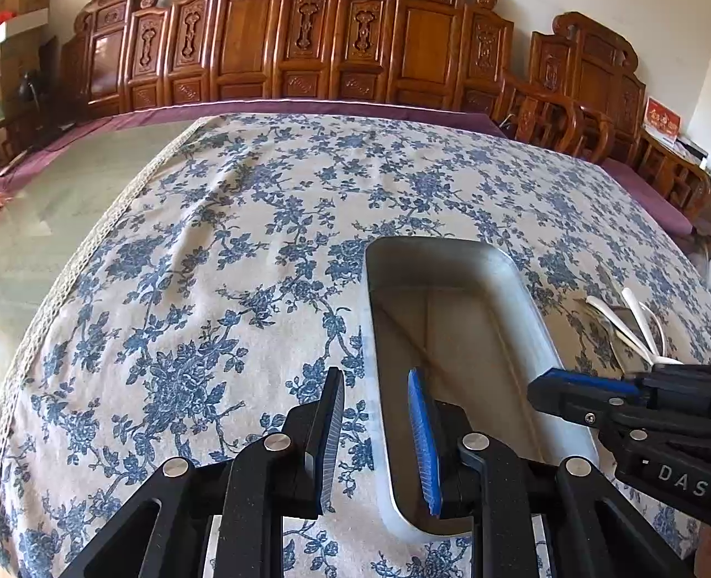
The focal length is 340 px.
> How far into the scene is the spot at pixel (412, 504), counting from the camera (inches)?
6.7
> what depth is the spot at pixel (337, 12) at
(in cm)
98.0
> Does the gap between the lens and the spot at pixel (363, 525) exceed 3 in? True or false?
true
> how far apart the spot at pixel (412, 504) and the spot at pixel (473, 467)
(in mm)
130
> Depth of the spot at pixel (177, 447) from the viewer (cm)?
18.0
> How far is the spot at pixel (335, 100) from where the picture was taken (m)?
1.153
